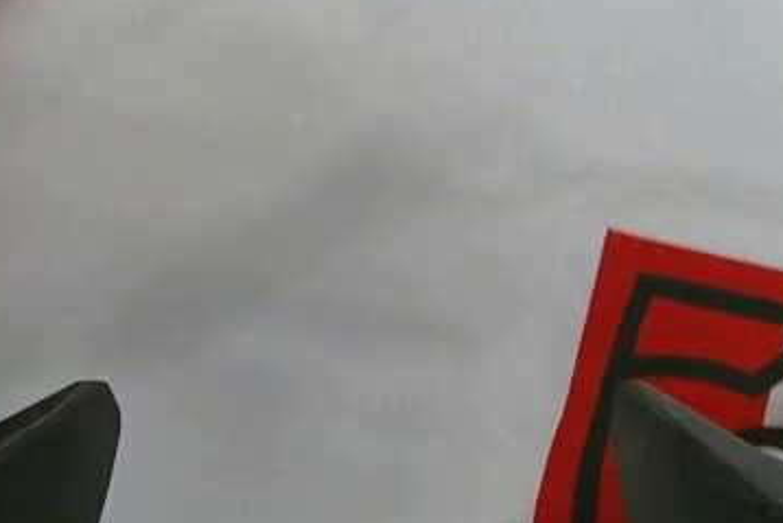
**Question:** Find: distance between gripper tips and the cloth at column 285, row 156. In inches, please.
**Answer:** 3.4 inches

